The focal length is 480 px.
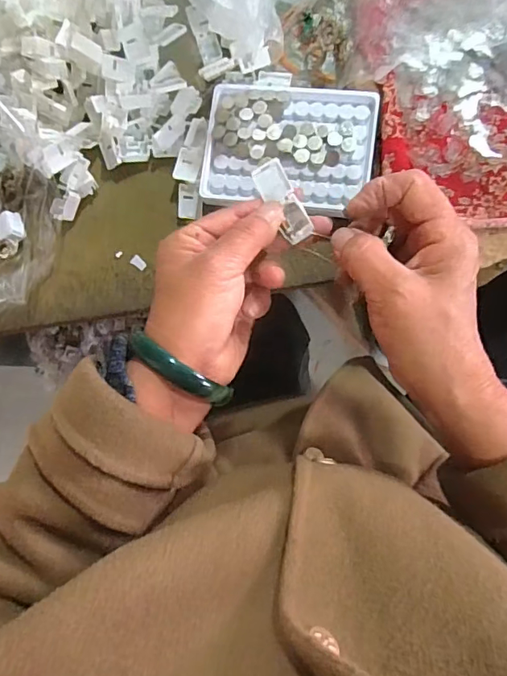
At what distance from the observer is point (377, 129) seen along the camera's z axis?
0.370 metres

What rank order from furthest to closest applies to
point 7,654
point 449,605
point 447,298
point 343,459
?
point 343,459, point 447,298, point 449,605, point 7,654

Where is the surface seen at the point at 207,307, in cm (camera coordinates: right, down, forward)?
(-2.5, -1.6, 26.1)

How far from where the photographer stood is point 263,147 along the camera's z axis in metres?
0.372

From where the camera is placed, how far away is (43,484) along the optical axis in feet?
0.865

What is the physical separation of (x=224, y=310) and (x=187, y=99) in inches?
8.87

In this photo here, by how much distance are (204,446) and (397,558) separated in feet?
0.395

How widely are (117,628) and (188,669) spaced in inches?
1.26

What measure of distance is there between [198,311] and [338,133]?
0.202m

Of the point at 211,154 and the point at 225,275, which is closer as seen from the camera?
the point at 225,275

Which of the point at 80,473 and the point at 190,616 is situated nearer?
the point at 190,616

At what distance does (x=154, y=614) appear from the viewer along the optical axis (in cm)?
19.6

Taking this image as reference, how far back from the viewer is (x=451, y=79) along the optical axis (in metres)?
0.364

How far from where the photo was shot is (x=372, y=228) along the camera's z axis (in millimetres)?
280

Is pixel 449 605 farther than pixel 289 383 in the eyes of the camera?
No

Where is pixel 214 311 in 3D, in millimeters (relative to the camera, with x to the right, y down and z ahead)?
(-21, -14, 263)

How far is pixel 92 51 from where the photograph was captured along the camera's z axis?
372 mm

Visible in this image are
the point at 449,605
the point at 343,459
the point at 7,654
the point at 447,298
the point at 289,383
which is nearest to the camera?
the point at 7,654

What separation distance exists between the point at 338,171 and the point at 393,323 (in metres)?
0.168

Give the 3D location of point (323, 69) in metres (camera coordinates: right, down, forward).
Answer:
(0.057, -0.219, 0.394)

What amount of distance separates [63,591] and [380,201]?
0.241 metres

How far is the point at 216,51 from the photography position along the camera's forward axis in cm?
40.8

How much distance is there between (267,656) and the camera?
18.9 cm
